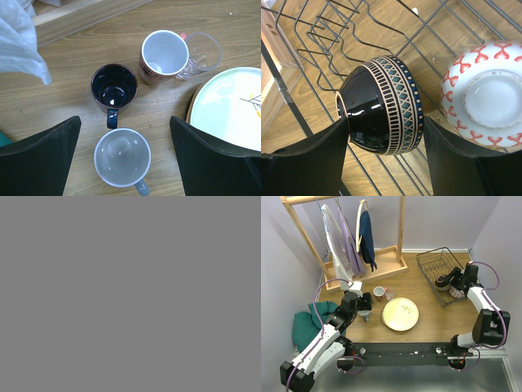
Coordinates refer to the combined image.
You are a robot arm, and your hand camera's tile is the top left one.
How far away is the dark mug at x=114, y=85 from the hand's fingertips?
a. 5in
b. 4in
a
how far r the fingers from the grey mug at x=123, y=156
a. 5in
b. 8in
a
